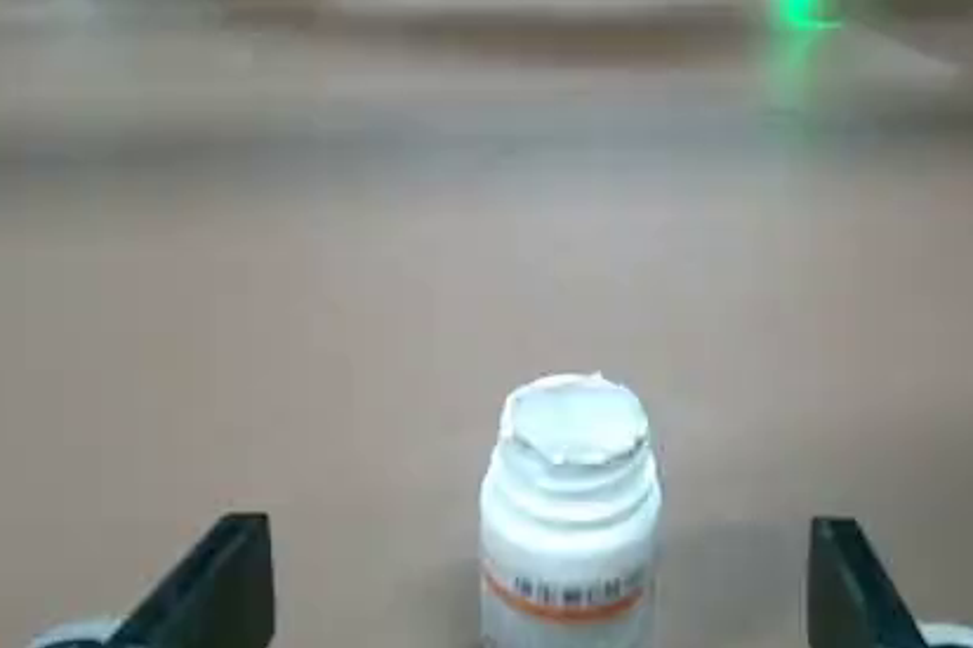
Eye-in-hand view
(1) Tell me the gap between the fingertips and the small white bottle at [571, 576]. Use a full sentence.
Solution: The gap from the gripper tips to the small white bottle at [571, 576] is around 0.010 metres.
